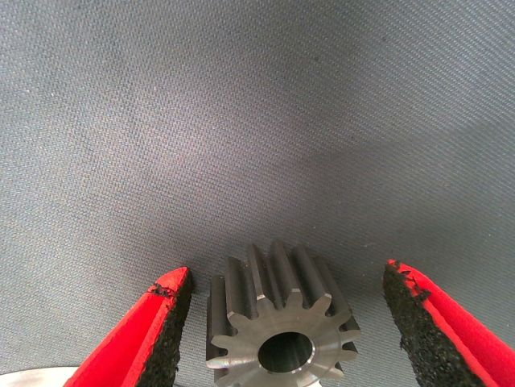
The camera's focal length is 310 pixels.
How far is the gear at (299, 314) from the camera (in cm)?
8.2
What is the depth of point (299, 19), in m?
0.074
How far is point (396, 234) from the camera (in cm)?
10.0
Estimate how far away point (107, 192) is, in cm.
8.3
